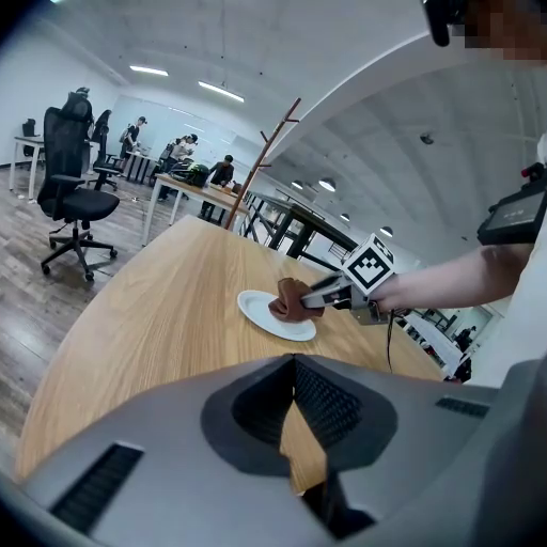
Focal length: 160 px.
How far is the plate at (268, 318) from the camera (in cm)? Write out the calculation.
Real span: about 16.6 cm
Edges: (239, 293), (308, 340)
Span in the image = sqrt((308 - 239)^2 + (340 - 293)^2) = 83 px
Depth = focal length * real span / span in the image = 160 * 16.6 / 83 = 32.0 cm
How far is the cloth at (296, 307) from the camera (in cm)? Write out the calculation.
Real span: about 8.7 cm
Edges: (291, 322), (305, 284)
Span in the image = sqrt((305 - 291)^2 + (322 - 284)^2) = 40 px
Depth = focal length * real span / span in the image = 160 * 8.7 / 40 = 34.8 cm
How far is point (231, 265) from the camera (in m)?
0.422
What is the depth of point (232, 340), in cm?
22.2
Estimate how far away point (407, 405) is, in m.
0.042
